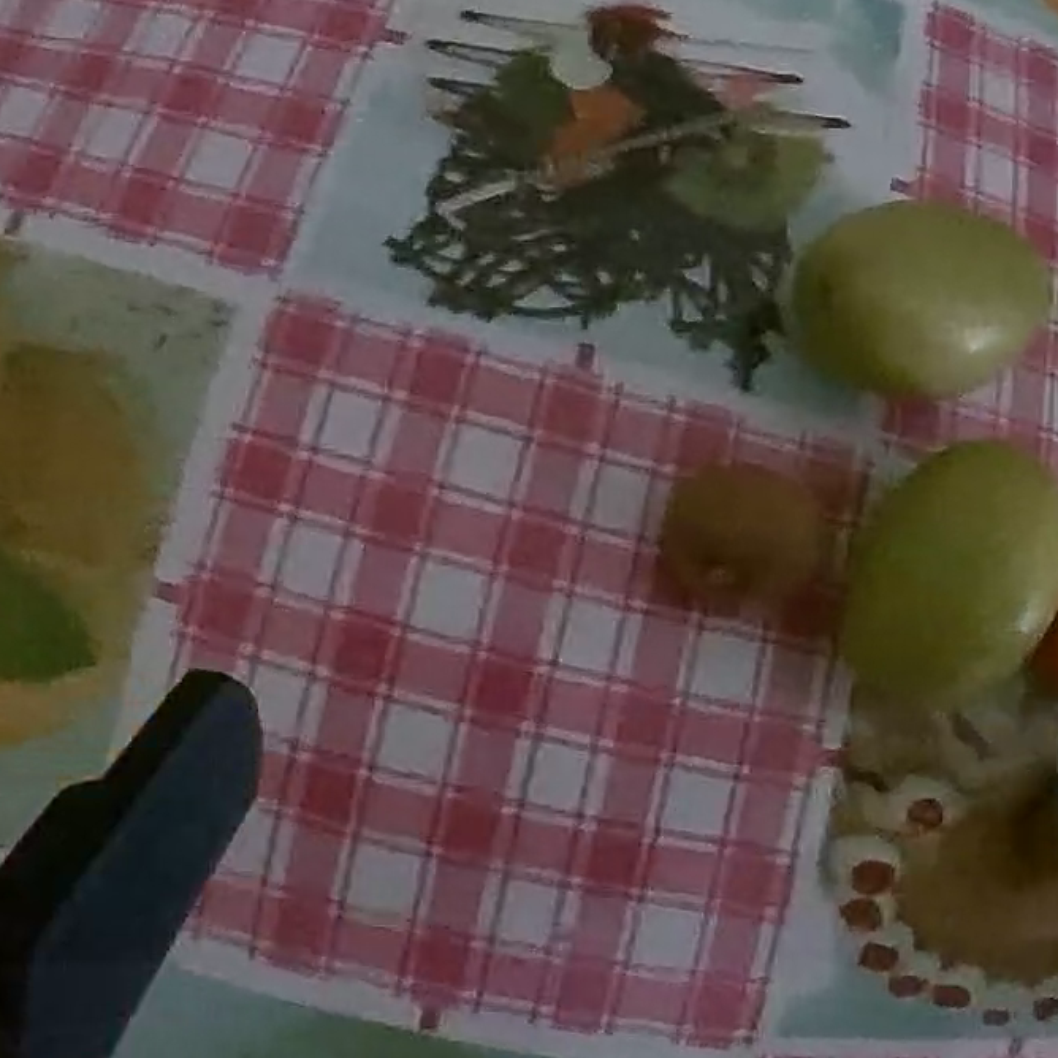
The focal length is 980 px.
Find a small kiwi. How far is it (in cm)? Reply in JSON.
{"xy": [738, 539], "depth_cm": 16.4}
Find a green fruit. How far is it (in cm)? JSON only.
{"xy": [959, 567], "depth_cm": 15.8}
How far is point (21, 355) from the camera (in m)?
0.164
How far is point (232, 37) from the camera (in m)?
0.191
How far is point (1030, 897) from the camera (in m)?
0.177
